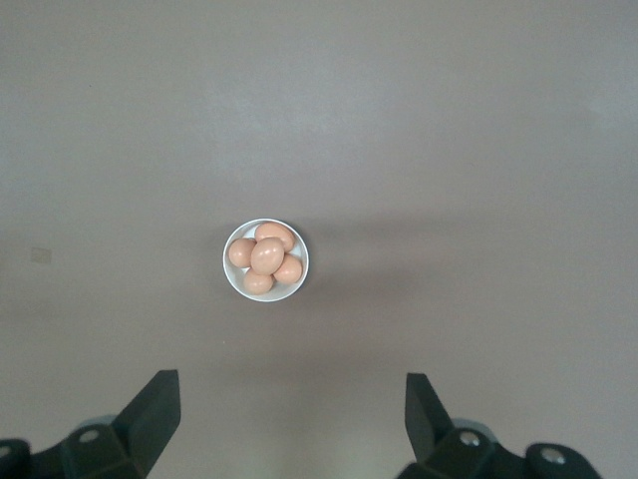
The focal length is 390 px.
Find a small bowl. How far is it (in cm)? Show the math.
Location: (280, 291)
Edge pixels: (223, 260), (308, 260)
Span in the image = 308 − 223 = 85 px
Physical span ≈ 12.0 cm
Distance = focal length × physical span ÷ span in the image = 390 × 12.0 ÷ 85 = 55.1 cm
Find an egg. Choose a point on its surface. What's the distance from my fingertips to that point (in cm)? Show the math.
Where the fingertips would meet: at (296, 381), depth ≈ 16.4 cm
Egg: at (266, 230), depth ≈ 53.5 cm
Forward = object depth − fingertip depth = 53.5 − 16.4 = 37.1 cm
Right of the fingertips ≈ -6.5 cm
Down from the fingertips ≈ -7.5 cm
Straight-line distance = √(forward² + right² + down²) = √(37.1² + (-6.5)² + (-7.5)²) = 38.4 cm
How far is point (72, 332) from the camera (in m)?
0.600
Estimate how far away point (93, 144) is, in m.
0.545
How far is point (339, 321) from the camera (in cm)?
60.8
